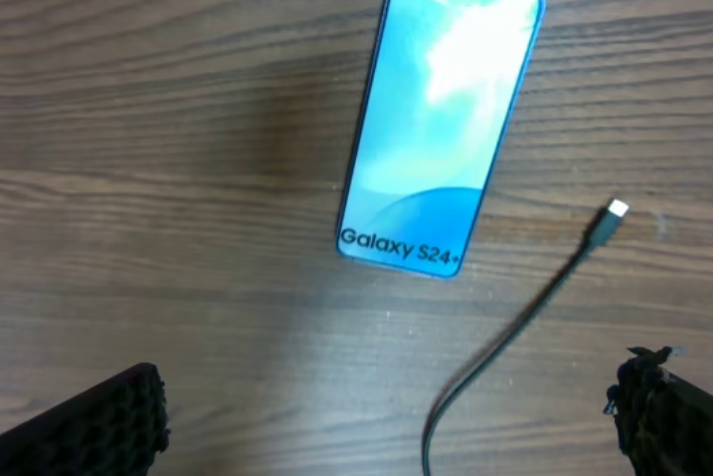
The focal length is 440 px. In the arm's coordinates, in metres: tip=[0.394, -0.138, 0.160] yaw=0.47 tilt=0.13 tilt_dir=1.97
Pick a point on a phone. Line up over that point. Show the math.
Phone: at (460, 30)
Going straight down, the gripper lands at: (373, 199)
Gap right in the picture ≈ 0.042 m
Gap up in the picture ≈ 0.086 m
Picture right, in the arm's axes = (cos(yaw), sin(yaw)) = (cos(0.47), sin(0.47)) = (0.892, 0.453)
Picture up, in the arm's axes = (-sin(yaw), cos(yaw)) = (-0.453, 0.892)
Move = gap right * picture right + gap up * picture up = 0.042 * (0.892, 0.453) + 0.086 * (-0.453, 0.892) = (-0.001, 0.096) m
Goal = tip + move = (0.394, -0.138) + (-0.001, 0.096) = (0.393, -0.042) m
Distance to move = sqrt((-0.001)^2 + 0.096^2) = 0.096 m
Already lined up (within 0.02 m)? 0.096 >= 0.02, so no
